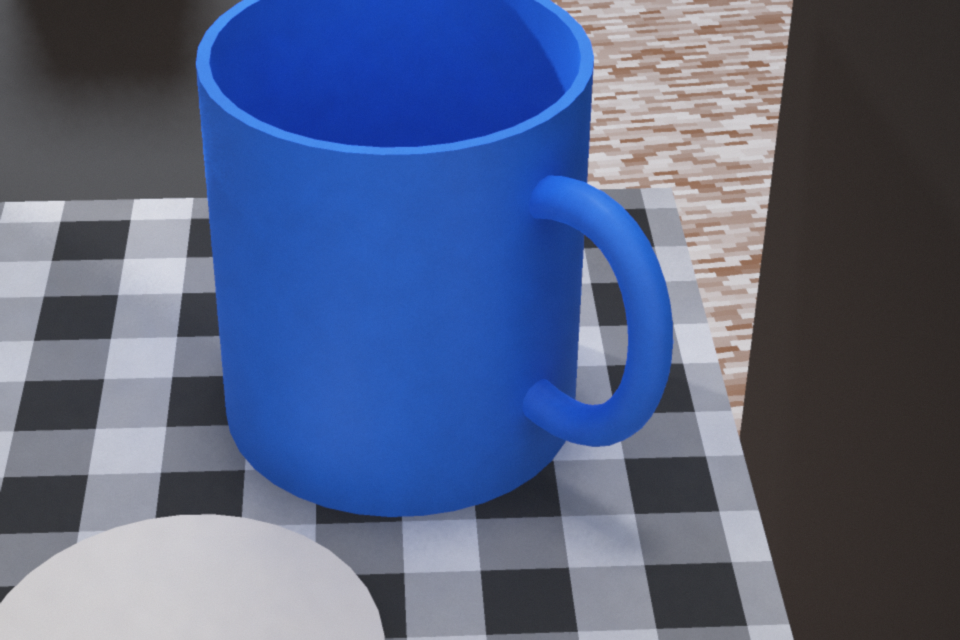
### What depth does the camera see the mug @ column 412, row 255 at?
40.6 cm

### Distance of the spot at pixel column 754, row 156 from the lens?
211.2 cm

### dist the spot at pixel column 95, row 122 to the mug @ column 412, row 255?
23.1 cm

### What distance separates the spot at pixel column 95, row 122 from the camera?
60.3 cm

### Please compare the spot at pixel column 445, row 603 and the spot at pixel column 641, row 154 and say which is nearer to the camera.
The spot at pixel column 445, row 603

